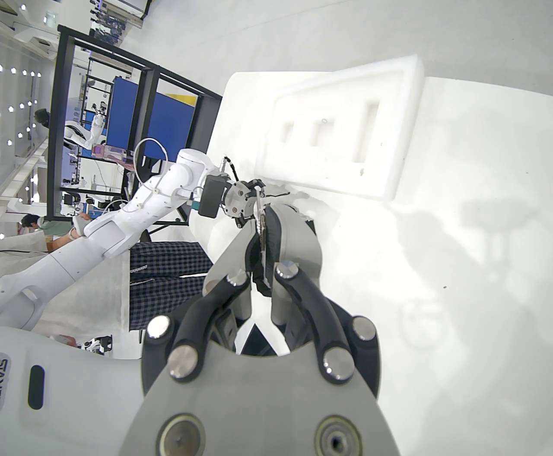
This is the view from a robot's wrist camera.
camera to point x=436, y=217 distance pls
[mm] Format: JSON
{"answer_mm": 282}
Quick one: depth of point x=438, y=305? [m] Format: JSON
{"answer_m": 0.273}
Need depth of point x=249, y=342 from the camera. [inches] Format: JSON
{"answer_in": 37.3}
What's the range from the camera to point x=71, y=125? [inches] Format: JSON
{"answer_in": 84.8}
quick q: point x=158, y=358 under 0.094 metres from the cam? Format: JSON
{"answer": true}
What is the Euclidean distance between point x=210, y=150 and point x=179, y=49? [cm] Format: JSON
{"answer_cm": 267.5}
